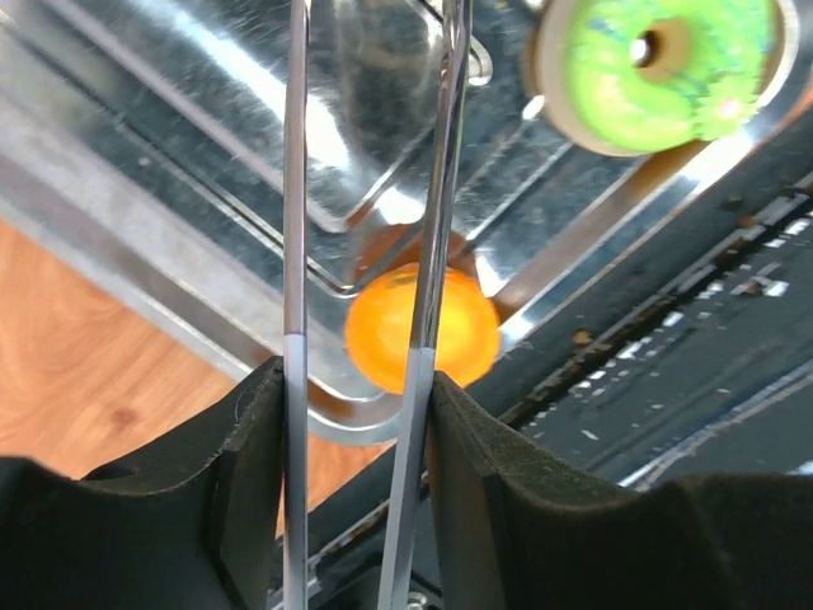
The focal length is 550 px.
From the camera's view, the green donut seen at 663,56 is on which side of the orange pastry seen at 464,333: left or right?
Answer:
right
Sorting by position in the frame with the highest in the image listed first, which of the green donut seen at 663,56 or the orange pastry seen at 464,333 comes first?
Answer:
the green donut
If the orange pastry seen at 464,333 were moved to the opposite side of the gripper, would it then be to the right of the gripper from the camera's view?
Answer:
no
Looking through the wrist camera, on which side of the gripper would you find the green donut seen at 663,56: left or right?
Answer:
right
